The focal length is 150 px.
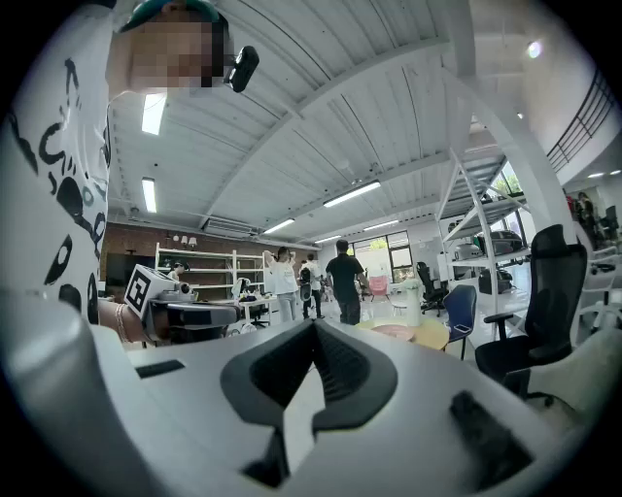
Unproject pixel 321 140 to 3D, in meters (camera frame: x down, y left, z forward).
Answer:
(-1.562, -0.101, 1.828)

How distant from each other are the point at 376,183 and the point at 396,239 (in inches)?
148.70

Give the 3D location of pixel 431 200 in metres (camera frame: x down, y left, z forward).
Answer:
(-1.424, -3.481, 3.532)

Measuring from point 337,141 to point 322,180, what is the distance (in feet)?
3.179

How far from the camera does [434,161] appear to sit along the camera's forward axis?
1949 mm

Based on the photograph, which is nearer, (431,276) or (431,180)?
(431,180)

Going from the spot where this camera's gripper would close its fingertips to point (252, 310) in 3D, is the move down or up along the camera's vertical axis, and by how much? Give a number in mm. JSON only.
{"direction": "down", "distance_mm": 1287}

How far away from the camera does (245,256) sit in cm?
441.4

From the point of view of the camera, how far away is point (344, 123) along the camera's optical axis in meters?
1.558

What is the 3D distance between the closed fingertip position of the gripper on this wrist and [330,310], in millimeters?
4789

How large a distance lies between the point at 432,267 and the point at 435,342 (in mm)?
5544

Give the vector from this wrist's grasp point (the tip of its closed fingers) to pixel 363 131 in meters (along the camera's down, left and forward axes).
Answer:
(-1.701, -0.706, 1.571)

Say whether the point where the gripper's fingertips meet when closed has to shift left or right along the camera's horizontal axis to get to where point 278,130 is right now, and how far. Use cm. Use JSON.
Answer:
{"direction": "left", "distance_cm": 40.7}

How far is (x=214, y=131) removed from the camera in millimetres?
1354

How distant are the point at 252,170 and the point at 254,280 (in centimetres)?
373.7

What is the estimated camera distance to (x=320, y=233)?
545.7cm

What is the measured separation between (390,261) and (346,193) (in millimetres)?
3783

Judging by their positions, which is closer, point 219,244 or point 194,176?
point 194,176

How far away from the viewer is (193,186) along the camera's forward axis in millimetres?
2276

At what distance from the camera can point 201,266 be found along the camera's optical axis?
3.742 m

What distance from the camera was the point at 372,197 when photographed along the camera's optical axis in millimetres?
3633

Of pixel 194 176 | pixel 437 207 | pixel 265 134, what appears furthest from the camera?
pixel 437 207

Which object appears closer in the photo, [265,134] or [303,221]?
[265,134]

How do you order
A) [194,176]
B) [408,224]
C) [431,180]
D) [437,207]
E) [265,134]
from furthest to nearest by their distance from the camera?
[408,224], [437,207], [431,180], [194,176], [265,134]

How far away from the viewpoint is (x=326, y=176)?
2.683 meters

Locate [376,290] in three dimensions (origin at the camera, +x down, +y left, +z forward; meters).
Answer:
(1.506, -2.217, 4.874)

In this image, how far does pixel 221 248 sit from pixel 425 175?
19.906 feet
